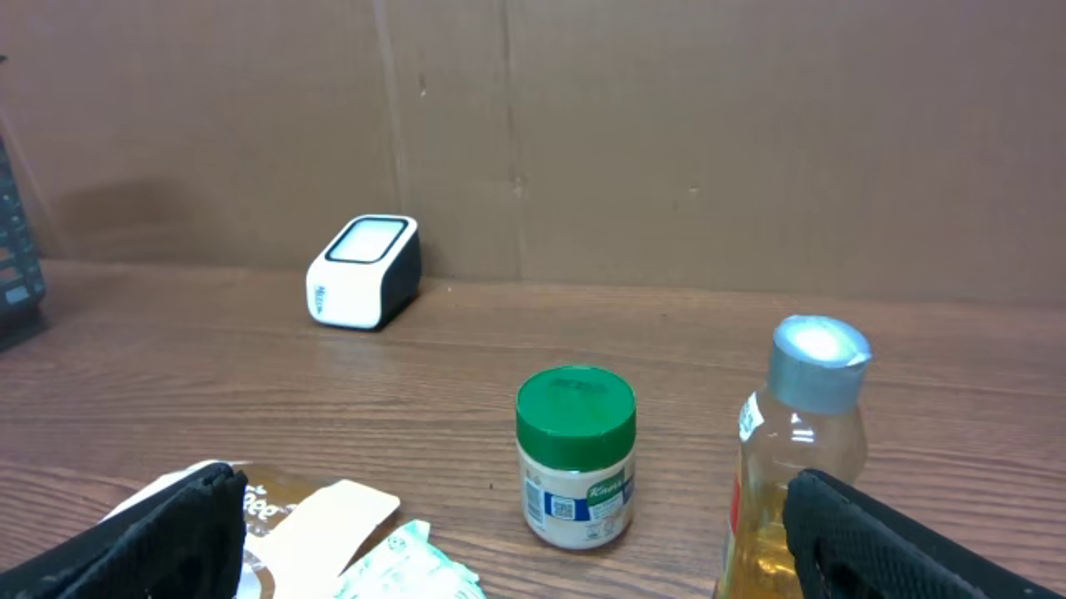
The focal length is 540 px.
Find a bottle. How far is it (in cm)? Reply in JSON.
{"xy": [801, 421], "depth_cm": 18.9}
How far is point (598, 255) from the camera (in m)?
0.625
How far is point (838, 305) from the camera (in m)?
0.560
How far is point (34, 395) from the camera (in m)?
0.481
